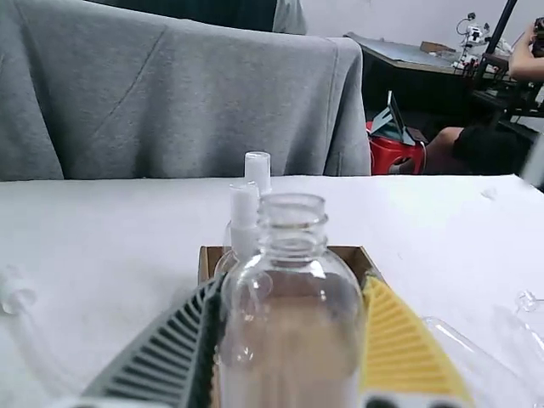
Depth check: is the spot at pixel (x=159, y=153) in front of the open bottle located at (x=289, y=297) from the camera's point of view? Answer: No.
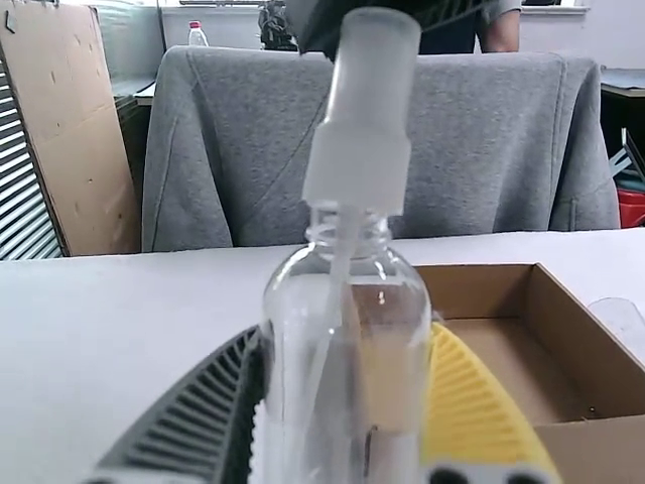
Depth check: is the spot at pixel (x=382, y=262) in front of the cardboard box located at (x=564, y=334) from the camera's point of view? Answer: Yes.
